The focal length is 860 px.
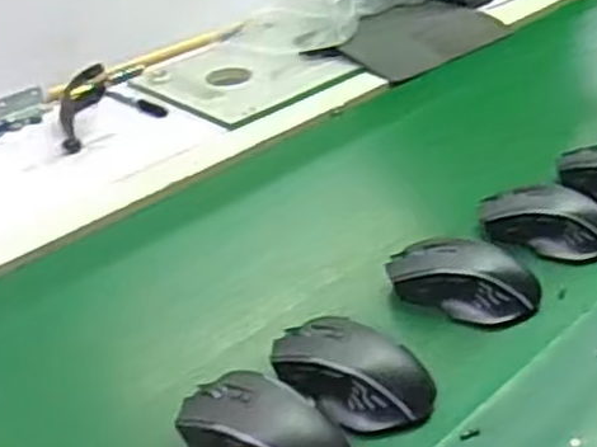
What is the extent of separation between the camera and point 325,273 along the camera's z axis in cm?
70.9

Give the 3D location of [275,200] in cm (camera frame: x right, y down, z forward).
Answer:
(-2.3, -2.3, 85.5)

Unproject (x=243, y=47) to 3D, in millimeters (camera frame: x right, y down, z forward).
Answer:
(-72, -228, 1115)

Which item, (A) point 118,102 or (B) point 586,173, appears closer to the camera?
(B) point 586,173

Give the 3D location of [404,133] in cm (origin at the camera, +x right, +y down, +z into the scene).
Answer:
(12.3, -10.3, 99.0)

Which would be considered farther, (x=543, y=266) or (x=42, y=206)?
(x=42, y=206)

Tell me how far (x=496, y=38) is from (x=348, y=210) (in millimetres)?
427

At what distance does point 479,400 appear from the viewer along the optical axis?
57.3 cm

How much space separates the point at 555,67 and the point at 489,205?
1.580 ft

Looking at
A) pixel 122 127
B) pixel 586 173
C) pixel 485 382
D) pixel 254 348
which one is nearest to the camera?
pixel 485 382

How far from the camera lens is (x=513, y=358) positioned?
0.607 meters

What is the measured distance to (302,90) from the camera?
100.6 centimetres

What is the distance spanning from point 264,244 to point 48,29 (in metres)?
0.428

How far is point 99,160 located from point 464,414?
1.645 ft

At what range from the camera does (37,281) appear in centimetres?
76.6

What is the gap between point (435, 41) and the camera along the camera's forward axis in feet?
3.641

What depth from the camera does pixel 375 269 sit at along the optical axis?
699 millimetres

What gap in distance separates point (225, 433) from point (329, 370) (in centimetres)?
8.3

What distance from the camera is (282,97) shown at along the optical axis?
39.18 inches

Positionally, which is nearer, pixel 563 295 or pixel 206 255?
pixel 563 295

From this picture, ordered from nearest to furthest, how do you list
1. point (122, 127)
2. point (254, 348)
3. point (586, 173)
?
point (254, 348) < point (586, 173) < point (122, 127)

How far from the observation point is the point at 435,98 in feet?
3.416

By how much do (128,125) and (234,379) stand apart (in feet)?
1.527
